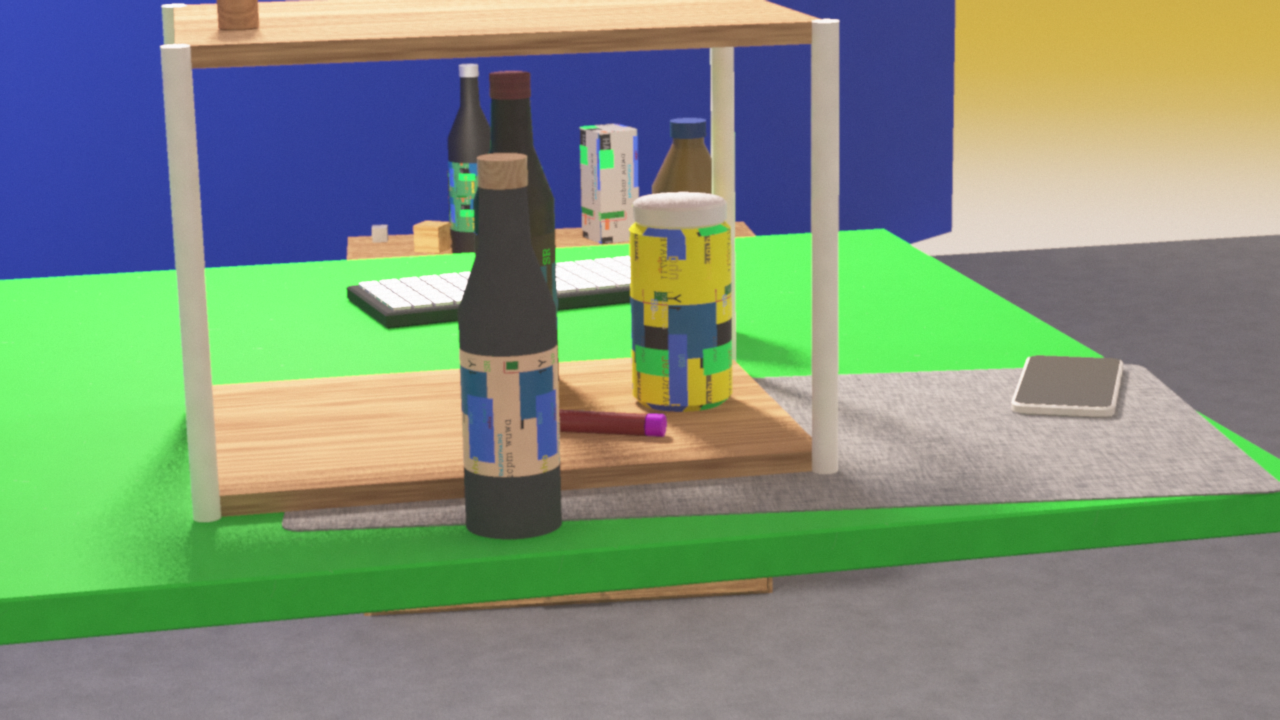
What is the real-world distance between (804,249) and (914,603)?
1548mm

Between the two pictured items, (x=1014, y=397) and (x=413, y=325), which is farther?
(x=413, y=325)

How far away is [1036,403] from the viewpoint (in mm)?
1646

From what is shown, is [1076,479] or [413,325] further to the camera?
[413,325]

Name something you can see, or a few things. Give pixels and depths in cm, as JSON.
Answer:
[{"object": "marker", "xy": [612, 423], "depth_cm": 155.7}, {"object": "jar", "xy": [681, 302], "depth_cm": 159.4}]

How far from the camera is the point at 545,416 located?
1.385 metres

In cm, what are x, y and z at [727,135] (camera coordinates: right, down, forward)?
(6.7, -17.2, 174.2)

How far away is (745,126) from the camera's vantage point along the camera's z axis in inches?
231.64

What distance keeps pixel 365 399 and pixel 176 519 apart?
0.250m

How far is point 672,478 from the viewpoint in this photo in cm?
150.3

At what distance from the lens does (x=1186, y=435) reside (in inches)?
62.53

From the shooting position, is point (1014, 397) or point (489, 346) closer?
point (489, 346)

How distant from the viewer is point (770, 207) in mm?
6022

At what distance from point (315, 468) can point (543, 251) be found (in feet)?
0.879

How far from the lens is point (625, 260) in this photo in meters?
2.140

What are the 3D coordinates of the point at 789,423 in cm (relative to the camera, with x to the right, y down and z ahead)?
(10.4, 4.4, 158.5)

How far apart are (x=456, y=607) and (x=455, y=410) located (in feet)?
6.868

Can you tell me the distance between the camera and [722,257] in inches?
63.05
